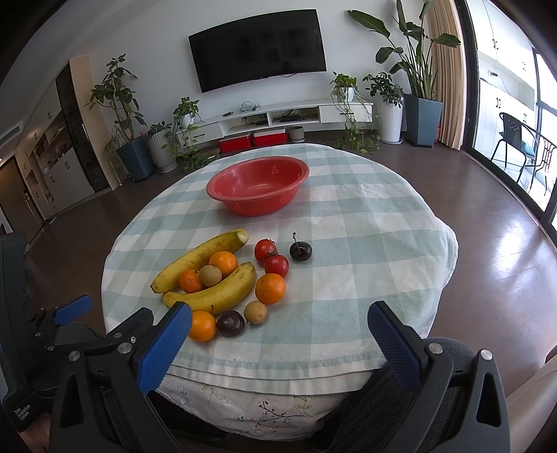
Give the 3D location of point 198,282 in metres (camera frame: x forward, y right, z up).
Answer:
(0.254, -0.101, -0.051)

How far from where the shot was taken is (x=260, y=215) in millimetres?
376

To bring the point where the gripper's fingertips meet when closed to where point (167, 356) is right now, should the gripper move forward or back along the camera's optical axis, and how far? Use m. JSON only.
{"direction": "back", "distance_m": 0.055}

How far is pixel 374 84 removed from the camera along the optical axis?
147.8 cm

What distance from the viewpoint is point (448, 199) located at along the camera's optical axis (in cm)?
108.4

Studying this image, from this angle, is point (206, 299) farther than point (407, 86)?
No

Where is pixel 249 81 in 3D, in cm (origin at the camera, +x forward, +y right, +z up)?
(175.6, -31.0, 167.0)

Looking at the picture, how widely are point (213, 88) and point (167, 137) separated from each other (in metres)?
0.728

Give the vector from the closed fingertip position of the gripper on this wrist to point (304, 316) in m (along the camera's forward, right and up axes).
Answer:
(0.094, 0.027, -0.046)

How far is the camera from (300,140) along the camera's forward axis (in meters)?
2.019

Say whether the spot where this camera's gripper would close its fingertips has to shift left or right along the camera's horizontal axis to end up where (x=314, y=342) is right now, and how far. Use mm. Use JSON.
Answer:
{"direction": "right", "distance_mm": 35}

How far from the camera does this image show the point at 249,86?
1794 mm

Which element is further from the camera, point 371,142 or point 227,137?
point 227,137

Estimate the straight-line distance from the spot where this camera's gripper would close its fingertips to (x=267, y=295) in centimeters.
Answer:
10.1

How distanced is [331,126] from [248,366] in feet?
7.996

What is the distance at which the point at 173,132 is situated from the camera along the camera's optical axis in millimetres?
1877

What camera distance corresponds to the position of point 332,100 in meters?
1.729

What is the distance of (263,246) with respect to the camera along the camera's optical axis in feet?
0.928

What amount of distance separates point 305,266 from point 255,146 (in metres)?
2.134

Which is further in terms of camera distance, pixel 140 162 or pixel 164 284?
pixel 140 162

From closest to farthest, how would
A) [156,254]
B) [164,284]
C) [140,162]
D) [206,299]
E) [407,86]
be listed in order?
[206,299]
[164,284]
[156,254]
[407,86]
[140,162]

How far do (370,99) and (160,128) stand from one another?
225.2 centimetres

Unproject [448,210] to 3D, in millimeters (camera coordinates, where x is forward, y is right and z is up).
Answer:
(1015, 1057, 196)

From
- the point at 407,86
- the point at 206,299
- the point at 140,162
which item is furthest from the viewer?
the point at 140,162

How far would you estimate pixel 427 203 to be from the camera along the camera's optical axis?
108.7 centimetres

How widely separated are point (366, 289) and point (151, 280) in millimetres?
320

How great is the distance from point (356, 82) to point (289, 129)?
91.1 cm
